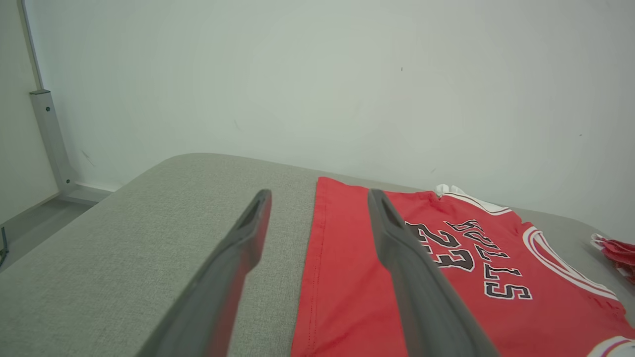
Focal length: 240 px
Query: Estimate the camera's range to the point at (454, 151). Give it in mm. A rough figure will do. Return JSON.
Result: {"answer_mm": 658}
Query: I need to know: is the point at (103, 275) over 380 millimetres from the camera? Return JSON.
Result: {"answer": false}
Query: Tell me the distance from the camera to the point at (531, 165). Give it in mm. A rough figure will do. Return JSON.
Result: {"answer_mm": 668}
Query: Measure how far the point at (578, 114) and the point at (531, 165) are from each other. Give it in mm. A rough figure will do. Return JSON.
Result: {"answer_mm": 172}
